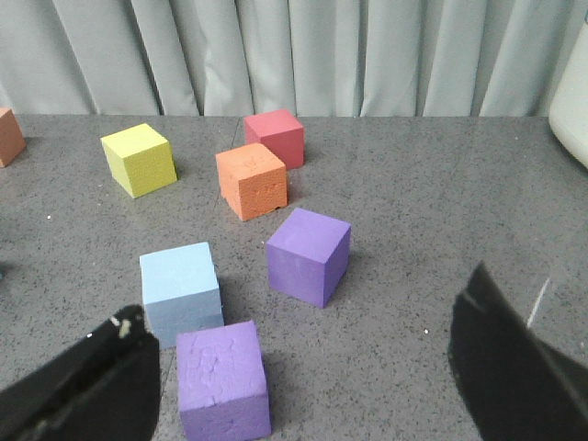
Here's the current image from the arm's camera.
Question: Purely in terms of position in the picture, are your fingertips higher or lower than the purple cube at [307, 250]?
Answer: Lower.

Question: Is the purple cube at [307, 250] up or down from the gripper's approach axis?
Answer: Down.

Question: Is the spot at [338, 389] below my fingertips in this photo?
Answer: Yes.

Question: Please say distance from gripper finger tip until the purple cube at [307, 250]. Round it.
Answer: 28 centimetres.

